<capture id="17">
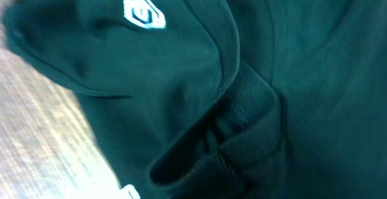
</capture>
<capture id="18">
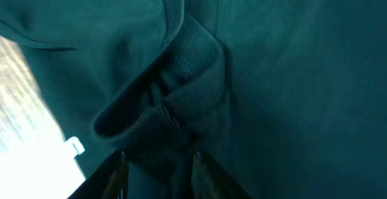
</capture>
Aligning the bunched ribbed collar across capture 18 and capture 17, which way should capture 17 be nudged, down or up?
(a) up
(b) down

a

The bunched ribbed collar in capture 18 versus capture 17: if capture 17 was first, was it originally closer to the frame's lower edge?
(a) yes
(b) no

a

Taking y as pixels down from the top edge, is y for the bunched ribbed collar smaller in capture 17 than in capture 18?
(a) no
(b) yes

a

